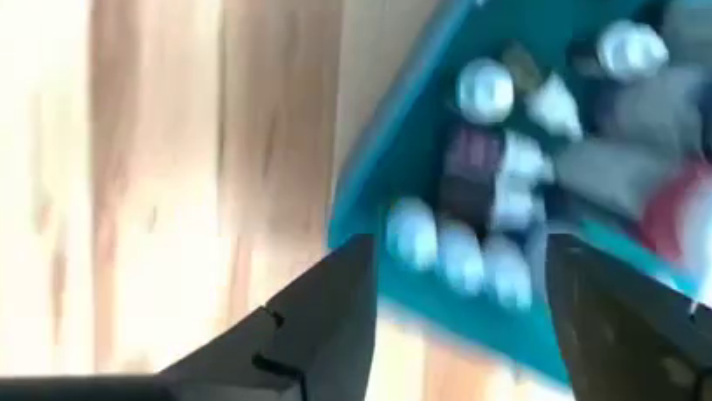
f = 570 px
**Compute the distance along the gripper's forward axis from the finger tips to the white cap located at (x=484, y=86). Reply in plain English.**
0.080 m ahead.

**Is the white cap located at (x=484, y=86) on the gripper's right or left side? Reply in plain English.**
I'm going with right.

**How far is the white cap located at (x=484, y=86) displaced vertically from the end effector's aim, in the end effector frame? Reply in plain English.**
That's 0.014 m up, gripper frame.

